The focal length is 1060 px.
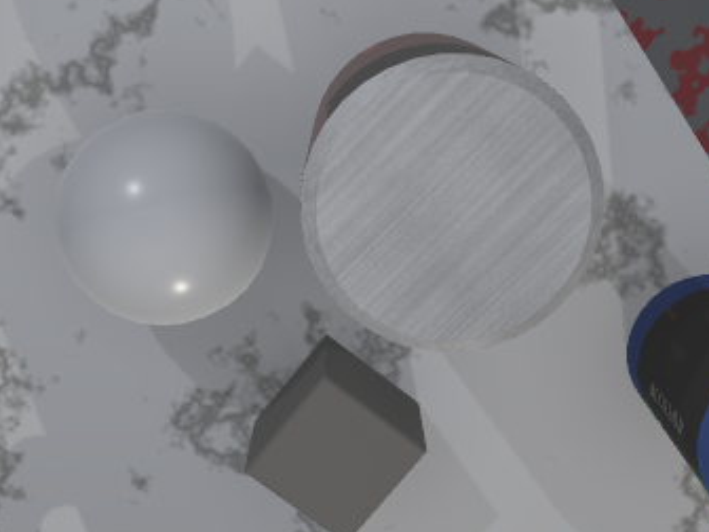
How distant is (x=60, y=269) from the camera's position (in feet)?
1.214

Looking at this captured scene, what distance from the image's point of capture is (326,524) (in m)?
0.350

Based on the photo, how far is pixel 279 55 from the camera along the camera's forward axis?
352 millimetres

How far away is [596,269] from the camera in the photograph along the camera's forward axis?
1.219 feet

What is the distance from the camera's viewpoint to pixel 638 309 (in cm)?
37.6

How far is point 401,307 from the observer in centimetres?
25.9

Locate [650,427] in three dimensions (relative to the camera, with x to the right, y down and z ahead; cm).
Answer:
(10.8, 5.9, 38.7)

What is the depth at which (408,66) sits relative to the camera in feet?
0.811

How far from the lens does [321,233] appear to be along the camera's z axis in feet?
0.835
